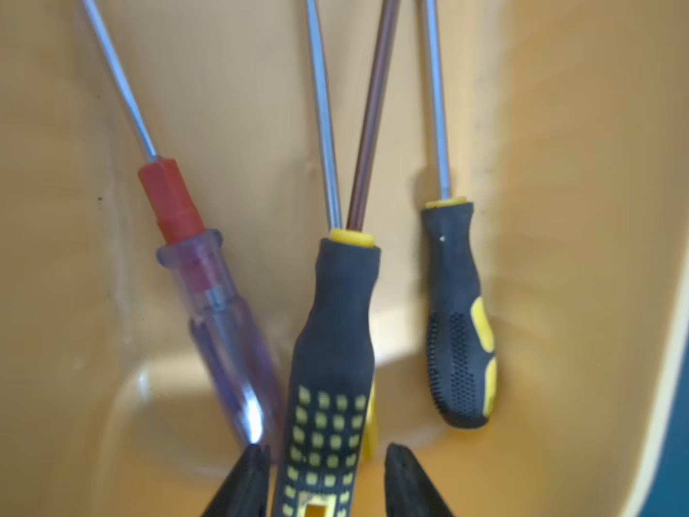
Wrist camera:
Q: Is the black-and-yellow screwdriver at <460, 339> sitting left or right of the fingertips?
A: Right
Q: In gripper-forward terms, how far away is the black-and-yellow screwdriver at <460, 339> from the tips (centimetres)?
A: 3.2 centimetres
